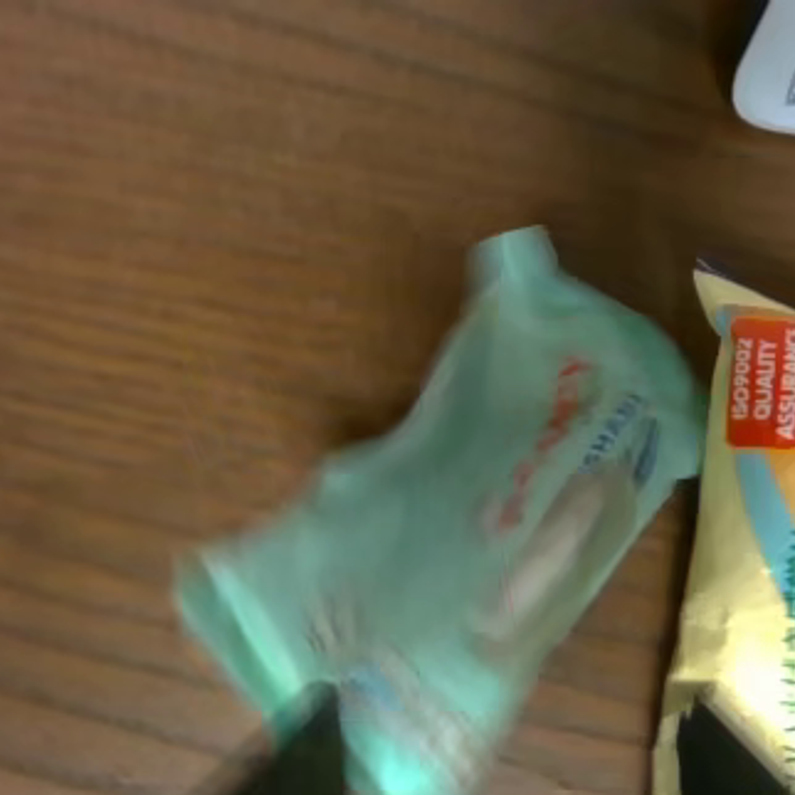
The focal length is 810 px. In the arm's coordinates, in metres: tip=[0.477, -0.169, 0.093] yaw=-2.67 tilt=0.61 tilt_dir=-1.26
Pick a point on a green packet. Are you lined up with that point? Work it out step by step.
Green packet: at (408, 593)
Where the gripper would land, going straight down: (452, 644)
Gap right in the picture ≈ -0.011 m
Gap up in the picture ≈ 0.014 m
Picture right, in the arm's axes = (cos(yaw), sin(yaw)) = (cos(-2.67), sin(-2.67)) = (-0.891, -0.454)
Picture up, in the arm's axes = (-sin(yaw), cos(yaw)) = (0.454, -0.891)
Move = gap right × picture right + gap up × picture up = -0.011 × (-0.891, -0.454) + 0.014 × (0.454, -0.891) = (0.016, -0.007) m
Goal = tip + move = (0.477, -0.169) + (0.016, -0.007) = (0.493, -0.176) m
Length of the move = √(0.016² + (-0.007)²) = 0.017 m
Lined up (within 0.02 m)? 0.017 < 0.02, so yes
